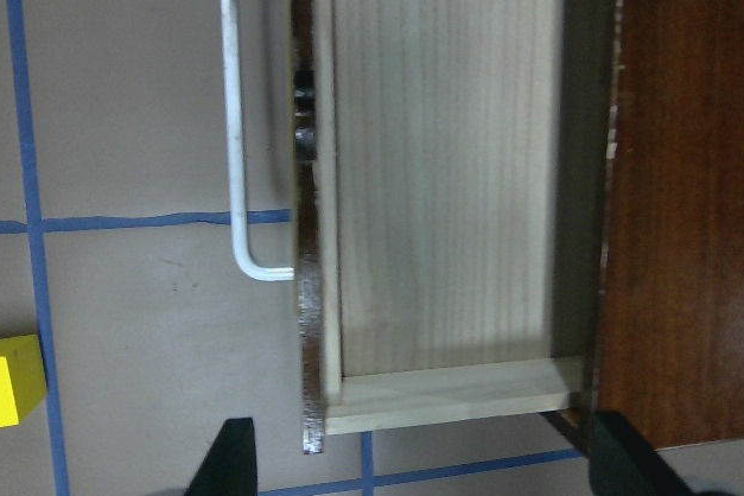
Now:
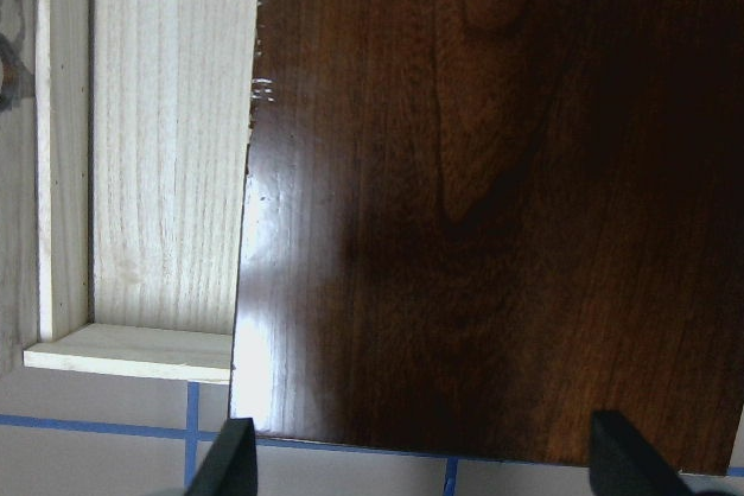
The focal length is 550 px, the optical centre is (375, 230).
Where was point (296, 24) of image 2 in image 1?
[653, 35]
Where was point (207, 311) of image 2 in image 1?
[463, 343]
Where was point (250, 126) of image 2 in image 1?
[611, 141]
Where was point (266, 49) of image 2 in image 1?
[628, 62]
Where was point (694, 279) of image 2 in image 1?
out of view
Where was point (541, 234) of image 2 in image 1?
out of view
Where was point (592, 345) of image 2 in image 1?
out of view
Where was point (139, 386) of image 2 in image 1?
hidden
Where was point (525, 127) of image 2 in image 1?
out of view
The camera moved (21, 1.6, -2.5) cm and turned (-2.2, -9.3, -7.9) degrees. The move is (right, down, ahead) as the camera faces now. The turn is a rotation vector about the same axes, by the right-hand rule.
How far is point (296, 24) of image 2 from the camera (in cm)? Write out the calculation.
Same point in image 1: (653, 35)
Lens distortion: small
Without the rotation = (653, 35) rotated by (2.2, 9.3, 7.9) degrees = (811, 40)
Disparity in x = 811 - 296 = 515 px
Pixels from centre = 811 - 375 = 436 px
Depth = (focal length * move right - pixels from centre * move ahead) / disparity = (550 * 21 - 436 * (-2.5)) / 515 = (11550 - (-1090)) / 515 = 12640 / 515 = 24.5 cm
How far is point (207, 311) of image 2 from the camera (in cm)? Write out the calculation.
Same point in image 1: (463, 343)
Lens distortion: small
Without the rotation = (463, 343) rotated by (2.2, 9.3, 7.9) degrees = (541, 343)
Disparity in x = 541 - 207 = 334 px
Pixels from centre = 541 - 375 = 166 px
Depth = (focal length * move right - pixels from centre * move ahead) / disparity = (550 * 21 - 166 * (-2.5)) / 334 = (11550 - (-415)) / 334 = 11965 / 334 = 35.8 cm
